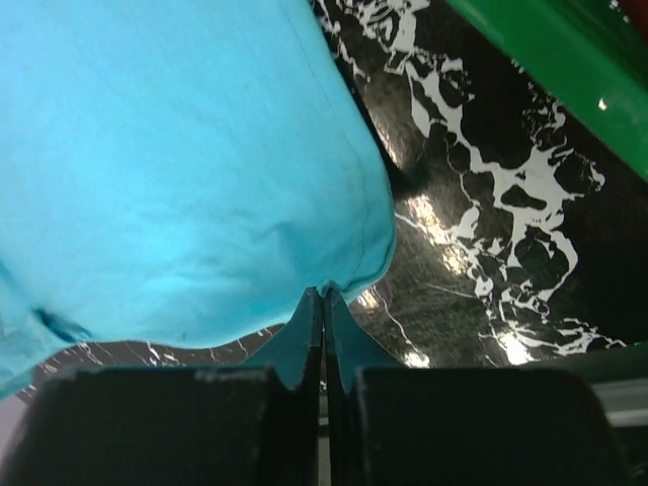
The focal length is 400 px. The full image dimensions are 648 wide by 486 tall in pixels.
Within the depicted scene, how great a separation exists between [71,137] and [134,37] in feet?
0.296

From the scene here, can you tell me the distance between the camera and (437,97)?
0.159 metres

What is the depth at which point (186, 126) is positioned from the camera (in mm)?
205

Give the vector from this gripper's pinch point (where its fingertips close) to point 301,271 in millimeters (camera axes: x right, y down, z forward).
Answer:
(-13, -6, 67)

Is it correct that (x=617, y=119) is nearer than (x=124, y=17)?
Yes

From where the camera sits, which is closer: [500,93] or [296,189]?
[500,93]

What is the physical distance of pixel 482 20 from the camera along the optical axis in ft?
0.285

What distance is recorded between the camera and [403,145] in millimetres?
175

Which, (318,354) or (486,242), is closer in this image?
(318,354)

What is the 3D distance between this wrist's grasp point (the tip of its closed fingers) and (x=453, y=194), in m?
0.078

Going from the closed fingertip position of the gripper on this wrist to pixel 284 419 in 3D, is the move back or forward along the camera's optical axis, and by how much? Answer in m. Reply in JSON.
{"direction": "back", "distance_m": 0.100}

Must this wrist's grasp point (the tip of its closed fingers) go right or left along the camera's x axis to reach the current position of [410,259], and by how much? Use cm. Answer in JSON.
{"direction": "right", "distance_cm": 4.5}

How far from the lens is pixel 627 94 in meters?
0.084

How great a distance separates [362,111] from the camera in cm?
17.4

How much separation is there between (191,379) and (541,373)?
0.030 meters

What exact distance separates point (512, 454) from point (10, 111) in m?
0.334

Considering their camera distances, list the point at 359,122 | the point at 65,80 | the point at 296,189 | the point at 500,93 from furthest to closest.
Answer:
the point at 65,80, the point at 296,189, the point at 359,122, the point at 500,93

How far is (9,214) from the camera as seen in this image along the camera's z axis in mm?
316

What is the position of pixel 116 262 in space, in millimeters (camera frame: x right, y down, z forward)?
(-154, 11, 288)

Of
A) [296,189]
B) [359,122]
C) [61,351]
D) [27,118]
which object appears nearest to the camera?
[359,122]

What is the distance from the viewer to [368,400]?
3.3 cm

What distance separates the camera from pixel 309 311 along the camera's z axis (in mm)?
119

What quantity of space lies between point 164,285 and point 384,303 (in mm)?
153

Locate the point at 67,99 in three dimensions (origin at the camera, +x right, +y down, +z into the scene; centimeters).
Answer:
(-15.4, -8.7, 23.1)

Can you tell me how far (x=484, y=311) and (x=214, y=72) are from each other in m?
0.178

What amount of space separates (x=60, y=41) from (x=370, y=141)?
0.180m

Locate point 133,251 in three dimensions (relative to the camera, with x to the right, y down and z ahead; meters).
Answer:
(-0.135, 0.003, 0.273)
